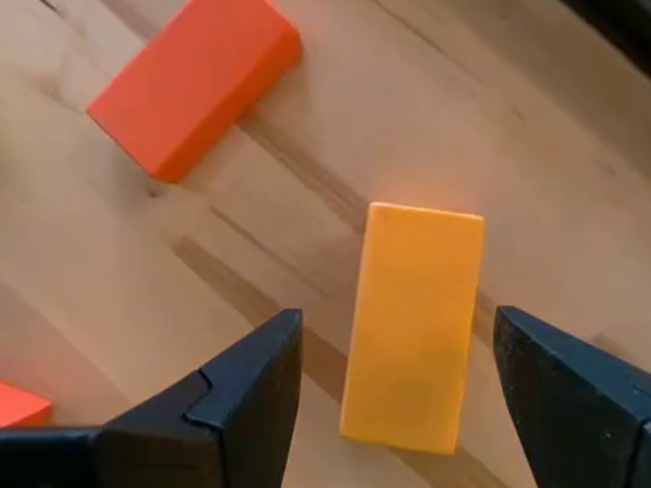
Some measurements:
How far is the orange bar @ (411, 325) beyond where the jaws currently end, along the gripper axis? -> The gripper's remaining advance to be level with the orange bar @ (411, 325) is 1.1 cm.
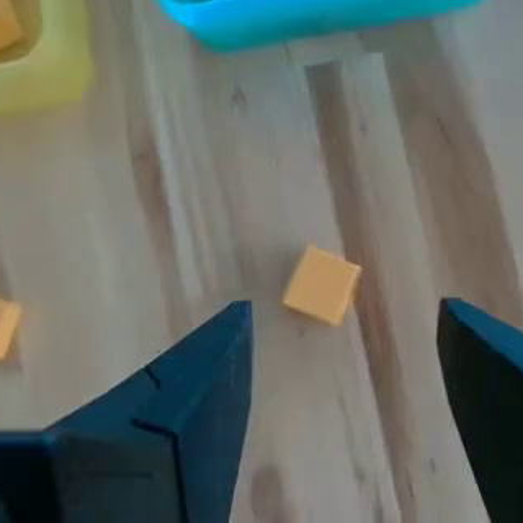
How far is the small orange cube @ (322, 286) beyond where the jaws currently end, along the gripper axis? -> The gripper's remaining advance to be level with the small orange cube @ (322, 286) is 13.3 cm.
